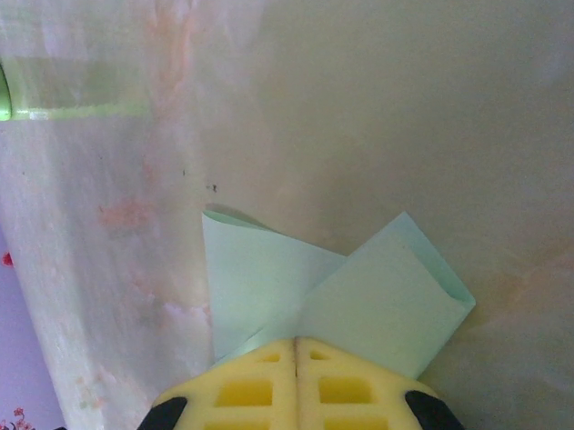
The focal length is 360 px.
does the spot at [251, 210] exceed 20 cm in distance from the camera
no
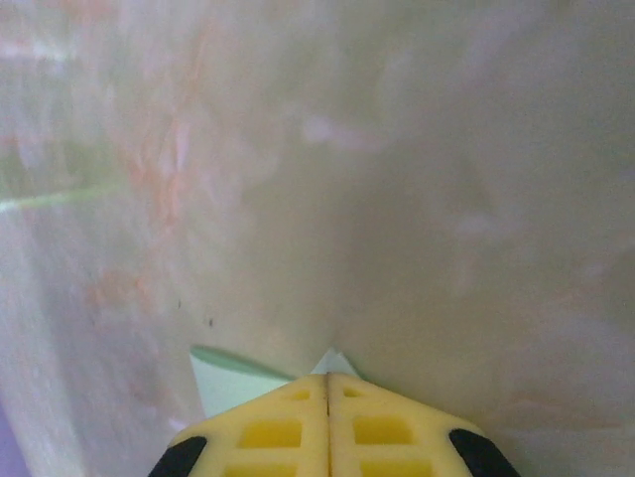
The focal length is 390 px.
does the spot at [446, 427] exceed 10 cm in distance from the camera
no
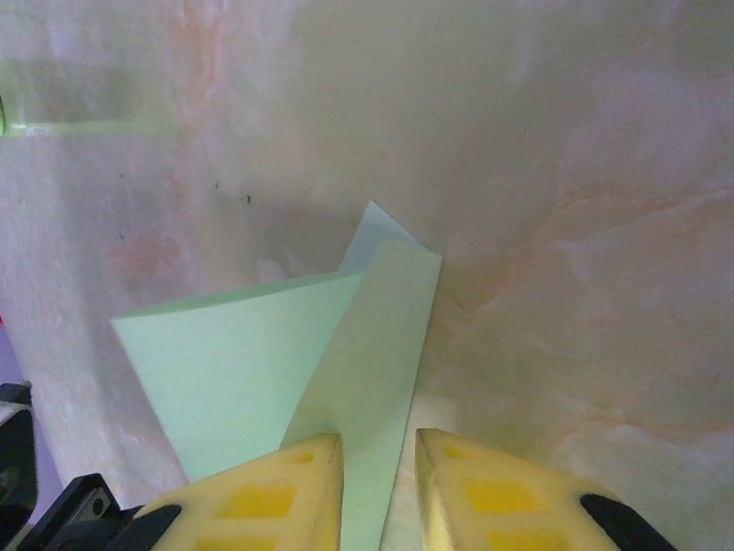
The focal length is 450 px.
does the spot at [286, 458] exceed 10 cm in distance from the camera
no
